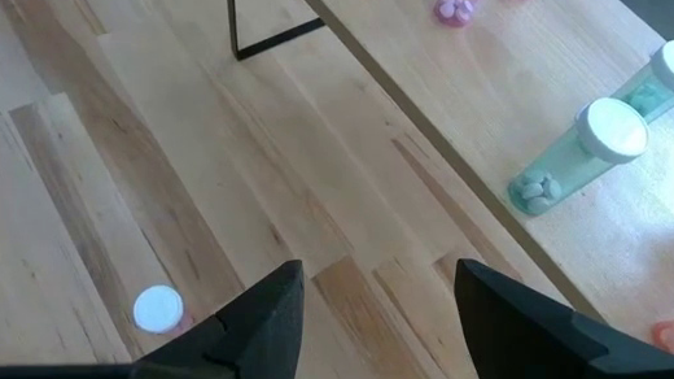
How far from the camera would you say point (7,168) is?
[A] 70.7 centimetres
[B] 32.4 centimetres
[B]
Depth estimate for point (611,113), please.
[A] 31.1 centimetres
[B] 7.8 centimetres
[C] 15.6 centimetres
[C]
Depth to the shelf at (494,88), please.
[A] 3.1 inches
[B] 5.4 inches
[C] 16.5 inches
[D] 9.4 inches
[D]
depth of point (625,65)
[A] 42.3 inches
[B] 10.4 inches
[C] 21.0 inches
[B]
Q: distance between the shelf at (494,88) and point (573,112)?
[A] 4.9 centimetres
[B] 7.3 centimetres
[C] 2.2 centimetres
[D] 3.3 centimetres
[A]
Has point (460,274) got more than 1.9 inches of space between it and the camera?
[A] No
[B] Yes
[B]
